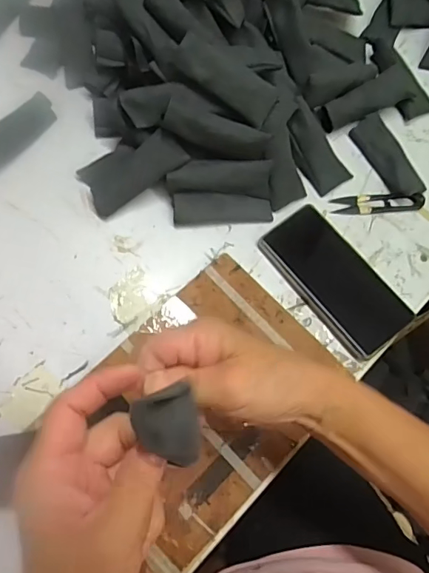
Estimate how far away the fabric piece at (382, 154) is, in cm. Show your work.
Opposite edges: (360, 120), (412, 195)
Physical size ≈ 9.9 cm
Apparent size = √((412 - 360)² + (195 - 120)²) = 91 px
Focal length ≈ 470 px
Depth = focal length × physical size / apparent size = 470 × 9.9 / 91 = 51.1 cm
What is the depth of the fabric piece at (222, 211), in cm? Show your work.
Opposite edges: (173, 210), (271, 206)
Physical size ≈ 10.3 cm
Apparent size = √((271 - 173)² + (210 - 206)²) = 98 px
Depth = focal length × physical size / apparent size = 470 × 10.3 / 98 = 49.4 cm
